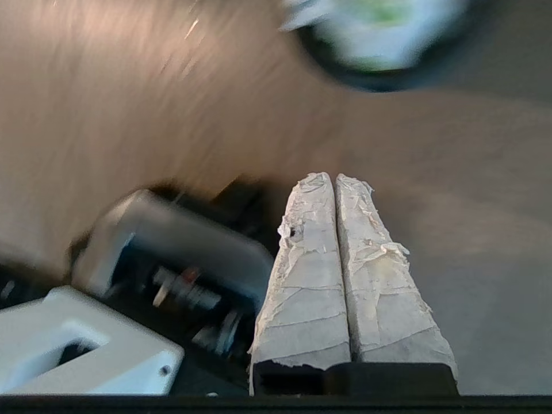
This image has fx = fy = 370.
Prompt: In this picture, how far from the camera is pixel <253, 173>, in meters? A rough figure will do.
Response: approximately 0.83m

Prompt: Tell me if pixel <242, 123> is nearer to the camera than 2m. Reply YES or NO.
Response: YES

Prompt: Depth comparison between pixel <238, 212> and pixel <232, 144>: which is farther?
Response: pixel <232, 144>

Prompt: Depth to pixel <388, 181>, please. Report lengths in meters. A rough figure will do.
Response: approximately 0.71m

Prompt: Does pixel <472, 163> fall at a range of less than 0.4m from the camera? Reply YES or NO.
Response: NO

Prompt: Distance of pixel <198, 33> from the lens, in meters? A rough figure will do.
Response: approximately 0.77m

